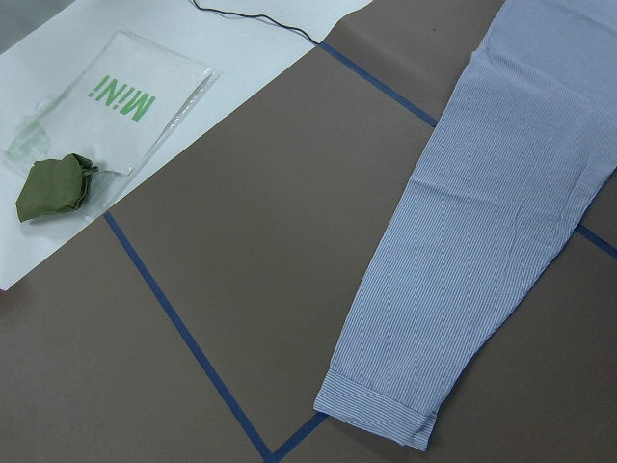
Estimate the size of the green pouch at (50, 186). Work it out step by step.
True span ≈ 12.3 cm
Edges: (21, 193), (90, 178)
Span in pixels = √((90 - 21)² + (193 - 178)²) = 71 px
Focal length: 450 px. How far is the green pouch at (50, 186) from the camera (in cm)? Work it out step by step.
Distance = focal length × true span / span in pixels = 450 × 12.3 / 71 = 78.0 cm
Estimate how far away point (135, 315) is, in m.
0.550
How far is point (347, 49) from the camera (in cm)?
65.9
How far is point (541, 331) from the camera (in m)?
0.446
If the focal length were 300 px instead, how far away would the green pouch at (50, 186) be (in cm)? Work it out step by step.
Distance = focal length × true span / span in pixels = 300 × 12.3 / 71 = 52.0 cm
